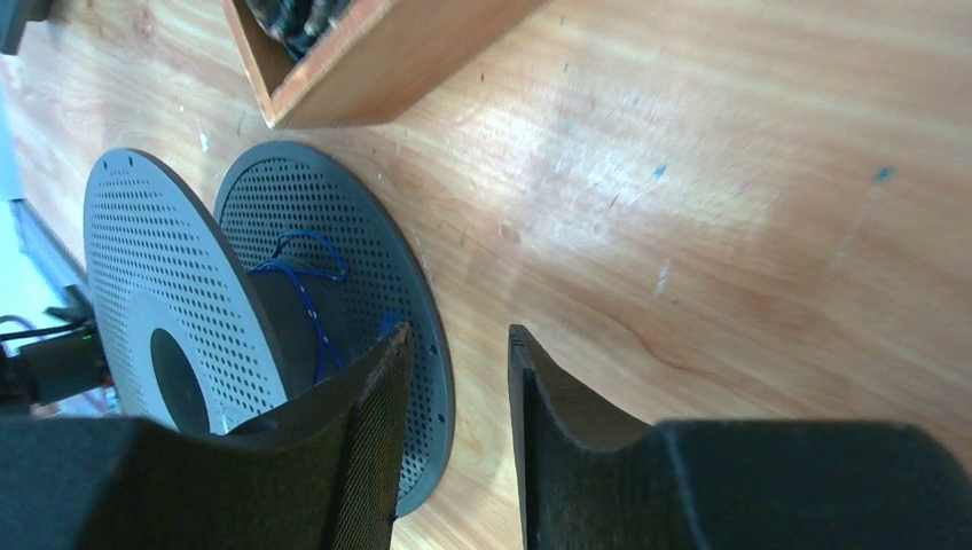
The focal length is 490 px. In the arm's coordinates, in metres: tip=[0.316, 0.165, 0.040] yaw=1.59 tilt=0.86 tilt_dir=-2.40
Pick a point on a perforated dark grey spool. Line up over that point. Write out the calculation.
Perforated dark grey spool: pixel (288, 191)
Where the gripper would land: (511, 312)
Error right in the image ≈ -0.125 m
Error up in the image ≈ 0.033 m
Image right, in the arm's axes = (cos(yaw), sin(yaw)) = (cos(1.59), sin(1.59)) = (-0.019, 1.000)
Image up, in the arm's axes = (-sin(yaw), cos(yaw)) = (-1.000, -0.019)
Move = error right * image right + error up * image up = -0.125 * (-0.019, 1.000) + 0.033 * (-1.000, -0.019) = (-0.031, -0.126) m
Goal = tip + move = (0.316, 0.165) + (-0.031, -0.126) = (0.285, 0.039) m
Length of the move = sqrt((-0.031)^2 + (-0.126)^2) = 0.130 m
Lined up before moving (within 0.02 m)? 0.130 >= 0.02, so no
